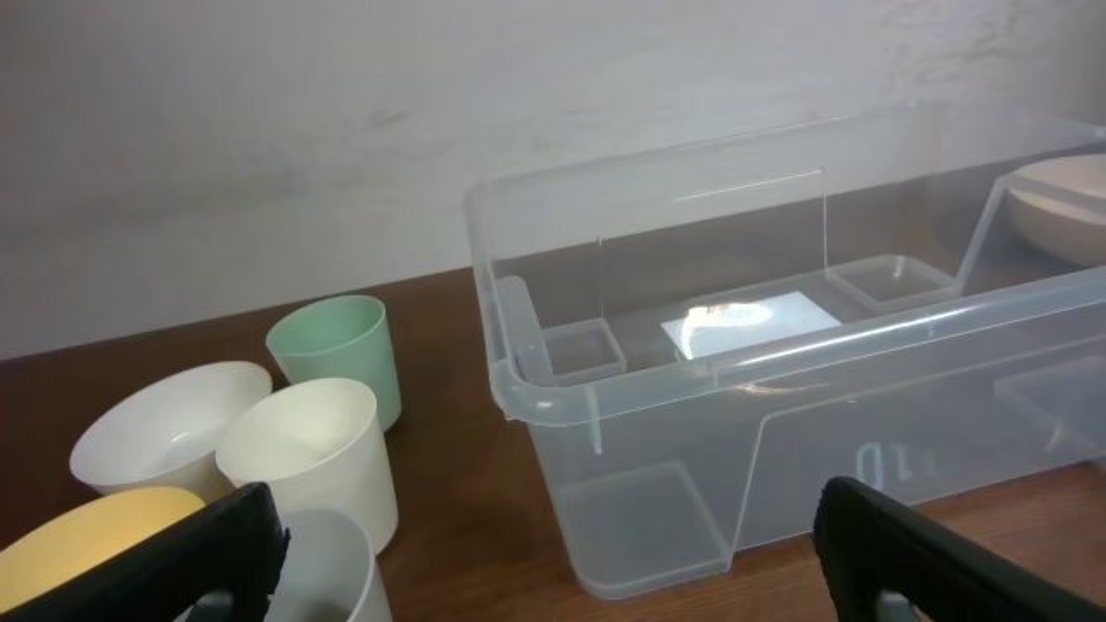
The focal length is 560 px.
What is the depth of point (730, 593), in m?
0.262
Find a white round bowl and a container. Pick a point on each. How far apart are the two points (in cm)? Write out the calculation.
White round bowl: at (147, 443), depth ≈ 39.7 cm
Container: at (301, 446), depth ≈ 31.5 cm
Difference in the image plane ≈ 14.9 cm
Depth difference = 39.7 - 31.5 = 8.2 cm
Total distance = √(difference in the image plane² + depth difference²) = √(14.9² + 8.2²) = 17.0 cm
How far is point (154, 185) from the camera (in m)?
0.548
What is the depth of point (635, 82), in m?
0.579
